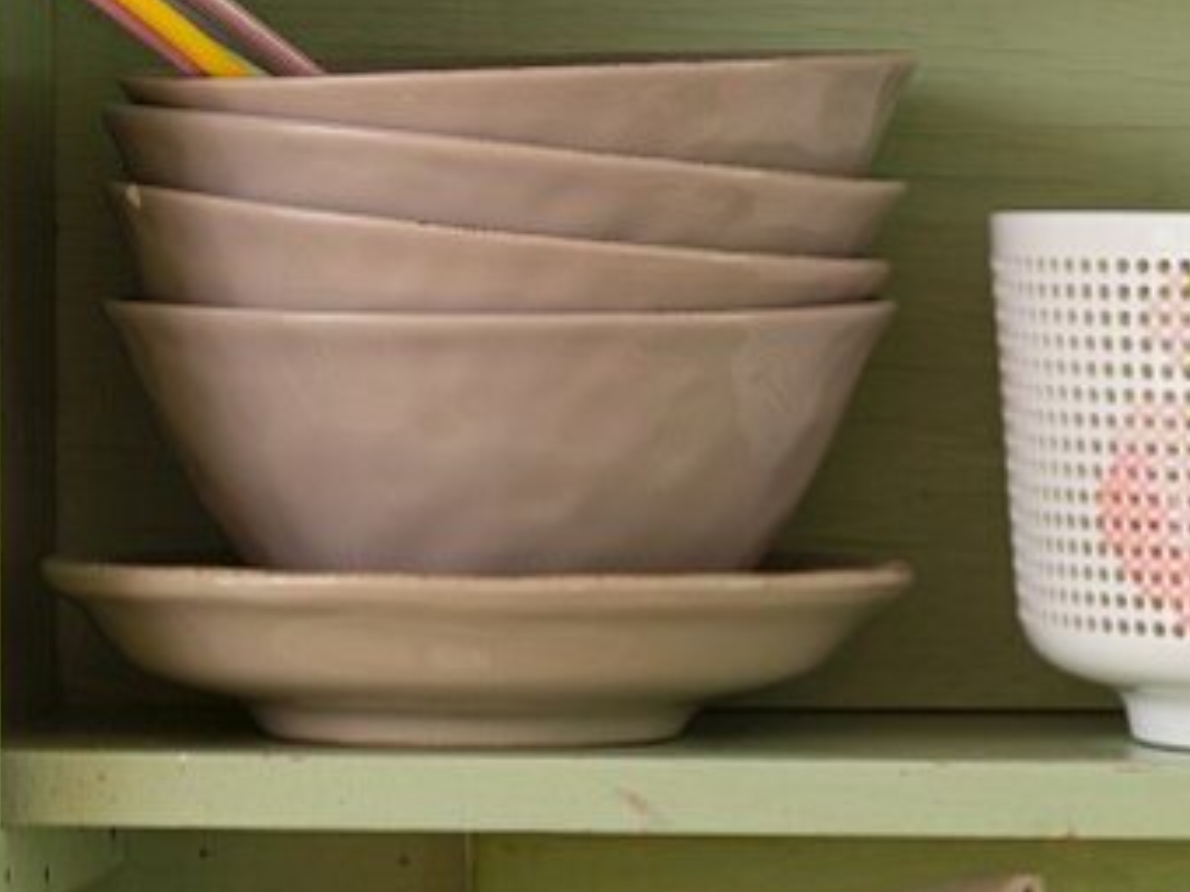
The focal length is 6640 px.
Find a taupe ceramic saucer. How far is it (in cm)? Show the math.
Pixel: (477, 645)
Edges: (47, 575), (894, 596)
Size in the image = √((894 − 47)² + (596 − 575)²) = 847 px
Actual size ≈ 20.2 cm
Distance from the camera = focal length × actual size ÷ size in the image = 6640 × 20.2 ÷ 847 = 158.4 cm
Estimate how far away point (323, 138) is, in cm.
157.4
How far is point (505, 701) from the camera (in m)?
1.59
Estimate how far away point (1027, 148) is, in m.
1.74
